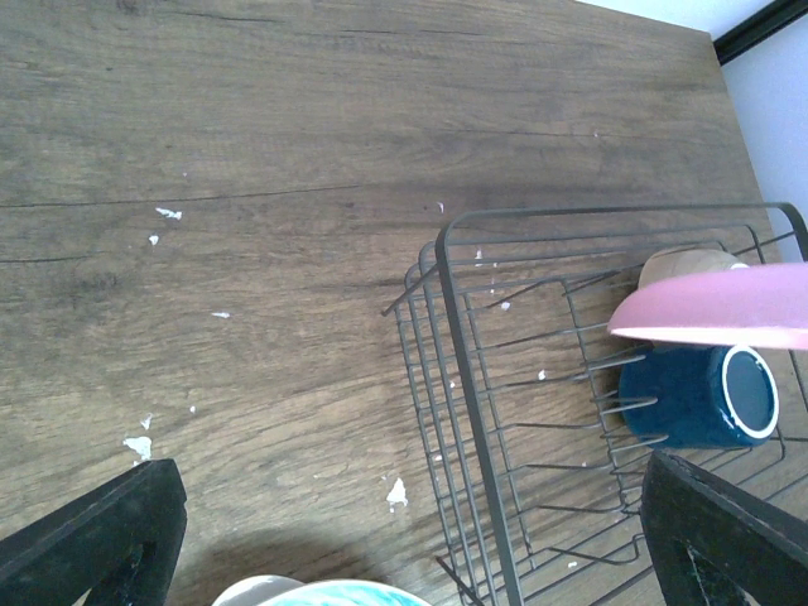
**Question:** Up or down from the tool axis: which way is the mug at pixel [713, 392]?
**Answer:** Down.

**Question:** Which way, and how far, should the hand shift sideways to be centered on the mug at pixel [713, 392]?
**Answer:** Right by 8.7 in.

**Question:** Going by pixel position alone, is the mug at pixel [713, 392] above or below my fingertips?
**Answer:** Above.

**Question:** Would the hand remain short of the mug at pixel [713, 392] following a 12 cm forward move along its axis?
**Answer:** Yes.

